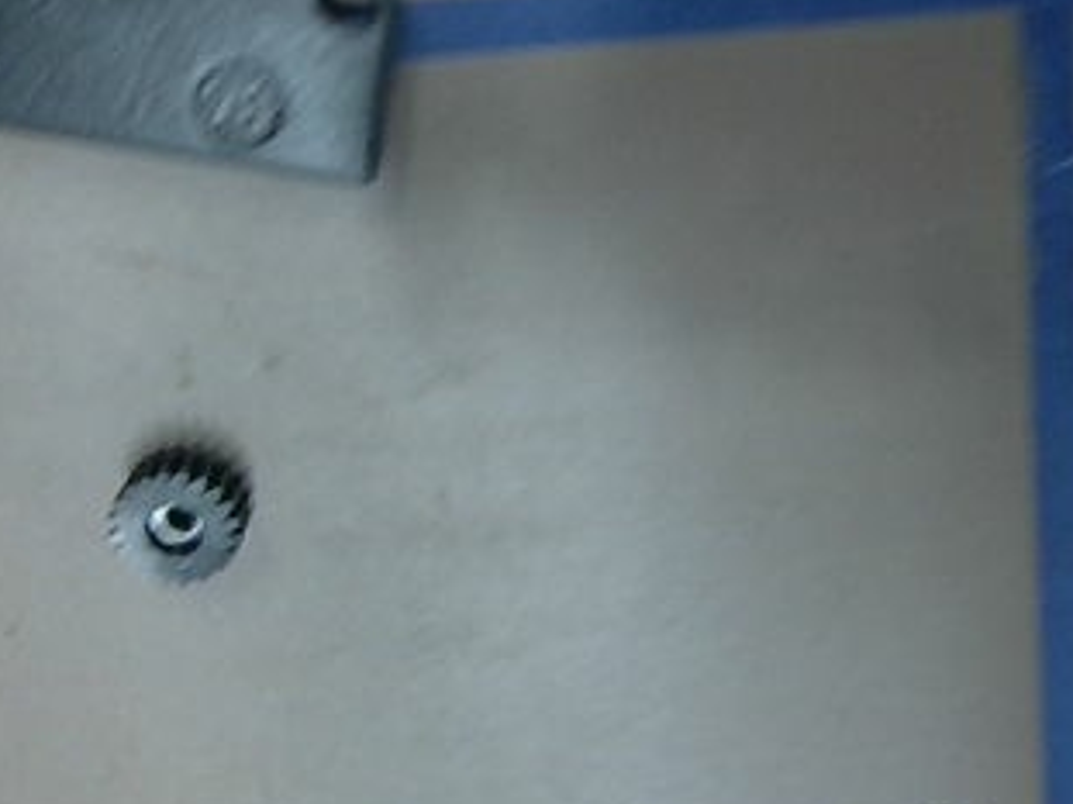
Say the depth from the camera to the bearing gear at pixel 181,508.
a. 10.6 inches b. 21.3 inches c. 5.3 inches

a.

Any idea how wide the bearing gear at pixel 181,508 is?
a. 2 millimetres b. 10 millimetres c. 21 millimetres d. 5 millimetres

c.

